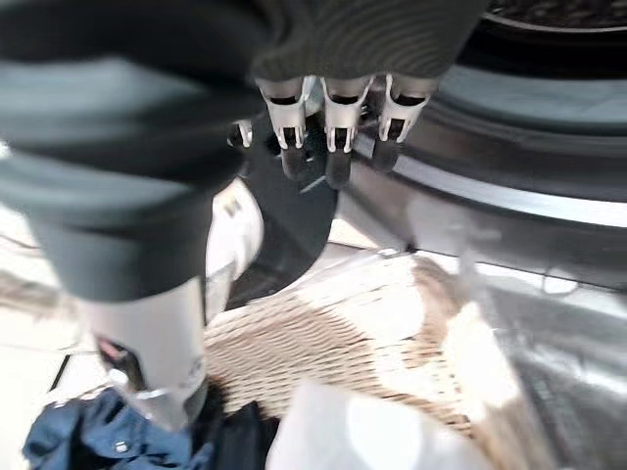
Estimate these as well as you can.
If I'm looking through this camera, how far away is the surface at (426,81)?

roughly 0.082 metres

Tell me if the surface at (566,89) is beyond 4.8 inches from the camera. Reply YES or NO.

YES

